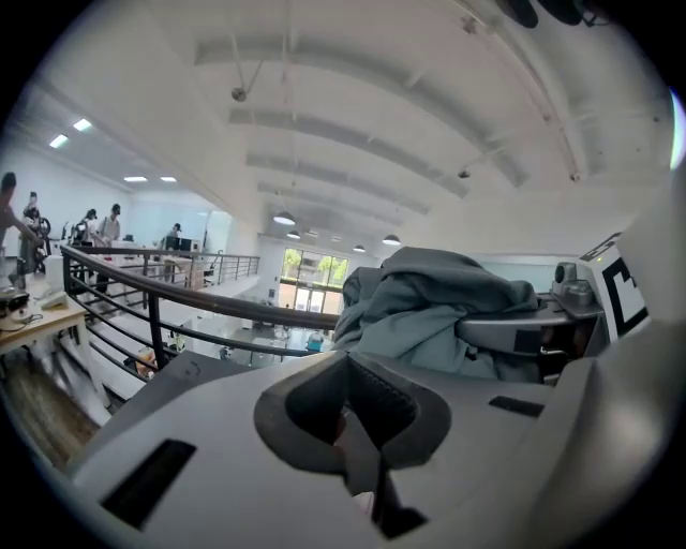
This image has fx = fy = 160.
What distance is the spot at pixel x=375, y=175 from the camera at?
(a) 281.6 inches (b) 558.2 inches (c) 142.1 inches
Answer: c
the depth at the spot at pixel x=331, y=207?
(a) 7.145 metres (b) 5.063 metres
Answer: b
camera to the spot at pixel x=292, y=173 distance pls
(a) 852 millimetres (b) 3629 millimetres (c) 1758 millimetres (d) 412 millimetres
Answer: b
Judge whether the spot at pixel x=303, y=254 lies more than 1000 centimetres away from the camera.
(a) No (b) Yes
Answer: a
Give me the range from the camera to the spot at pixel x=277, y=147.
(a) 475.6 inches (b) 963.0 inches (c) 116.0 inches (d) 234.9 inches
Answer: c
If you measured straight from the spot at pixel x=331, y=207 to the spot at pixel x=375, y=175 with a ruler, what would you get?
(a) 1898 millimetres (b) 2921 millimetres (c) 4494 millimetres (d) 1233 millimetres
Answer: a
